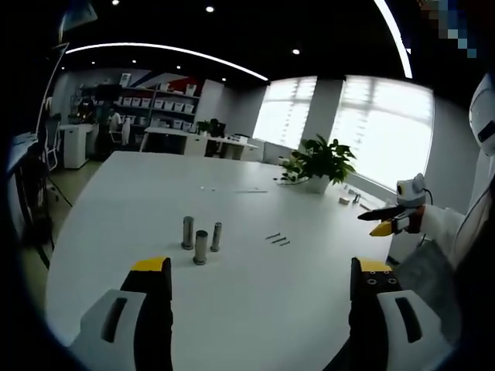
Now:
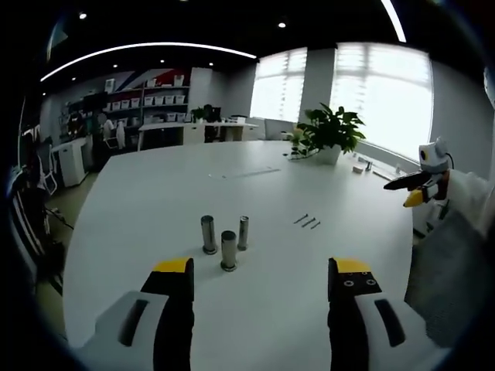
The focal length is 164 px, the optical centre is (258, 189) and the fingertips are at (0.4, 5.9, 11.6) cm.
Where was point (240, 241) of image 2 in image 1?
[213, 244]
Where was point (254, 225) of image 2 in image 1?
[227, 232]
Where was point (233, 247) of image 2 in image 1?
[204, 245]
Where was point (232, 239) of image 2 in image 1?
[204, 237]
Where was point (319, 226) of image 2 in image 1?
[287, 245]
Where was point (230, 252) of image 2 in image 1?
[201, 248]
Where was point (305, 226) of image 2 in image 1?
[274, 242]
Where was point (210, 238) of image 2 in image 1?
[189, 236]
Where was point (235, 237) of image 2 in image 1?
[207, 237]
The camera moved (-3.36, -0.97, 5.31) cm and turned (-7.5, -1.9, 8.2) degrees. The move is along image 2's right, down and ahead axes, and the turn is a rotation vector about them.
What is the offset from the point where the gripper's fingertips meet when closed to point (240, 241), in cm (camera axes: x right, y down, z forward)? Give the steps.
In image 1: (213, 244)
Lens distortion: too large to triangulate
Estimated depth ≈ 26.0 cm
Right of the camera ≈ -3.0 cm
Down from the camera ≈ 8.7 cm
From the fingertips = (right, down, depth) - fingertips = (-3.0, 8.7, 26.0) - (0.4, 5.9, 11.6) = (-3.4, 2.8, 14.4) cm
Would the fingertips close on that exact spot? no
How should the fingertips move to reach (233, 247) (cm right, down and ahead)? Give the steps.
In image 1: (204, 245)
Lens distortion: too large to triangulate
Estimated depth ≈ 20.5 cm
Right of the camera ≈ -3.3 cm
Down from the camera ≈ 7.7 cm
From the fingertips = (right, down, depth) - fingertips = (-3.3, 7.7, 20.5) - (0.4, 5.9, 11.6) = (-3.7, 1.8, 8.9) cm
Would the fingertips close on that exact spot? no
